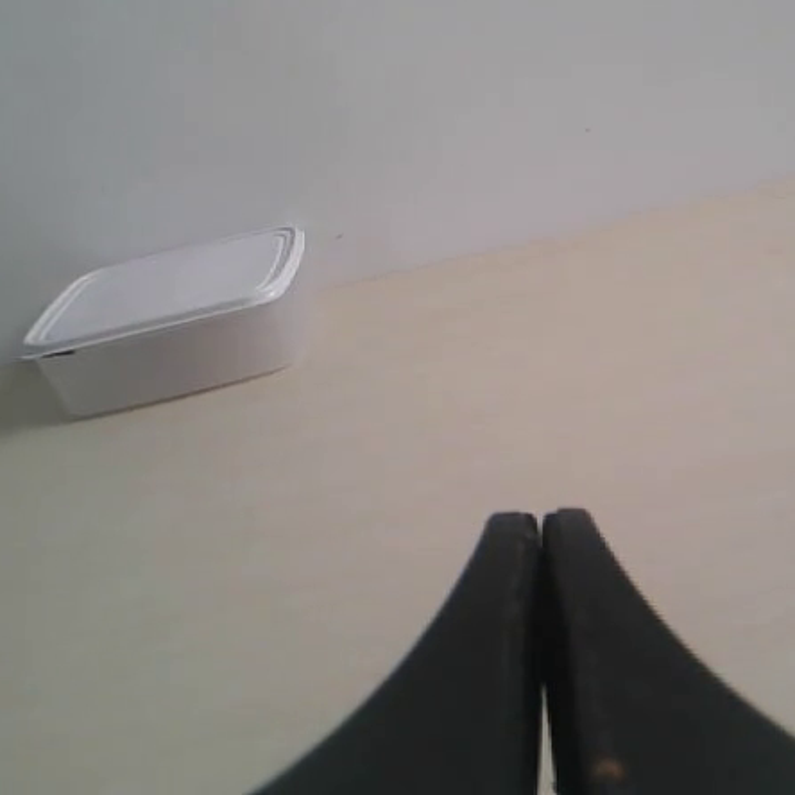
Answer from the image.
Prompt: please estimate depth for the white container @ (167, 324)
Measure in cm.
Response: Roughly 58.4 centimeters

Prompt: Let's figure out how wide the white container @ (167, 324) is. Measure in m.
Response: Roughly 0.183 meters

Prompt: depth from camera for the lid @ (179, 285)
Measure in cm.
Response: Roughly 62.6 centimeters

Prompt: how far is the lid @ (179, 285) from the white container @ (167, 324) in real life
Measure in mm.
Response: Roughly 51 millimeters

